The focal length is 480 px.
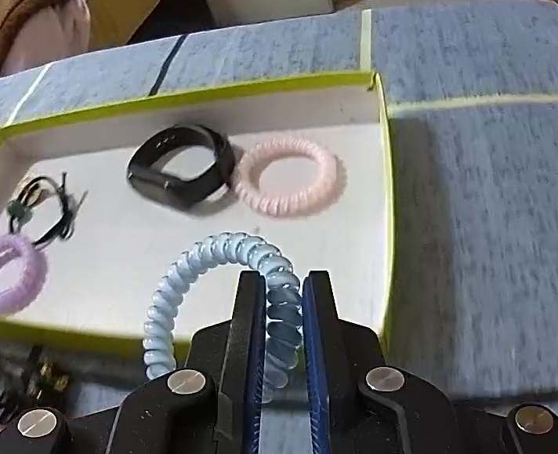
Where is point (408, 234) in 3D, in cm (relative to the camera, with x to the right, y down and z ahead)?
(5.8, 0.4, 21.3)

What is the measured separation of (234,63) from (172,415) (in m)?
0.296

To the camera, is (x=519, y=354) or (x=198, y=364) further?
(x=519, y=354)

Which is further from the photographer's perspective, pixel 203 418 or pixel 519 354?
pixel 519 354

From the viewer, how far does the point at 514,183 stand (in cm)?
21.4

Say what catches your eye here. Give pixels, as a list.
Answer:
- pale blue spiral hair tie (220, 275)

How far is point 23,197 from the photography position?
295mm

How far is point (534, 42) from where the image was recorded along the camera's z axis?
0.270 meters

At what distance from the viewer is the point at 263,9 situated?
1.341 meters

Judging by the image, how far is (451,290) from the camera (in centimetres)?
19.1

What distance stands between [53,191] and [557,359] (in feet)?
0.979

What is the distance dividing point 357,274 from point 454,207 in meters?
0.057

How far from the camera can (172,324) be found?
0.138m

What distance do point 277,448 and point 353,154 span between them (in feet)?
0.502

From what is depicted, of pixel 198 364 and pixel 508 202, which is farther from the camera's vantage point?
pixel 508 202

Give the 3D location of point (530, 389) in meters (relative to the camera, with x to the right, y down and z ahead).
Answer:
(0.093, 0.063, 0.156)

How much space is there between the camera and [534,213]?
20.1 centimetres

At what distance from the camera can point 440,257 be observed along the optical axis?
0.202 meters
